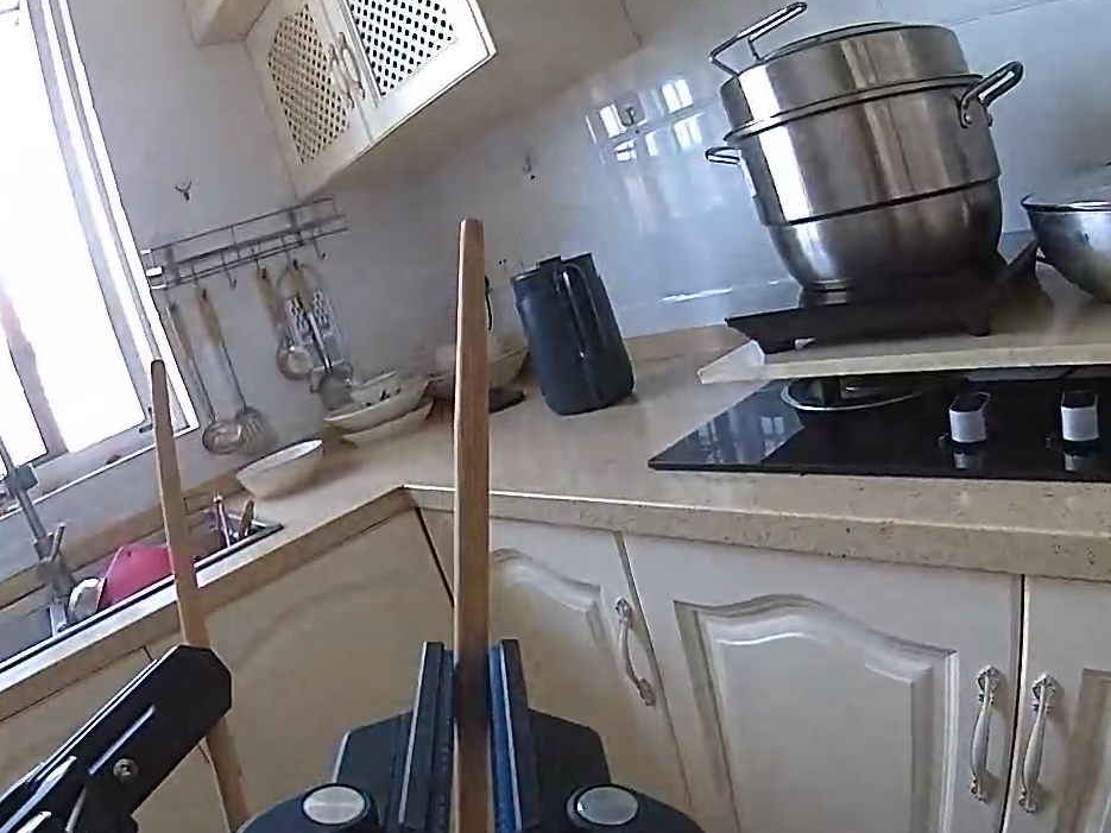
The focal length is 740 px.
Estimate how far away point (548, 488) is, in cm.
80.4
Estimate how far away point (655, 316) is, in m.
1.336
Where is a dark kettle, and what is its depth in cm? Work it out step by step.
Location: (568, 317)
Opposite edges: (530, 347), (616, 320)
Apparent size = sqrt((616 - 530)^2 + (347 - 320)^2) = 90 px
Real size ≈ 13.6 cm
Depth = focal length * real size / apparent size = 740 * 13.6 / 90 = 111.8 cm
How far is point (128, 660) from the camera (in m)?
0.840
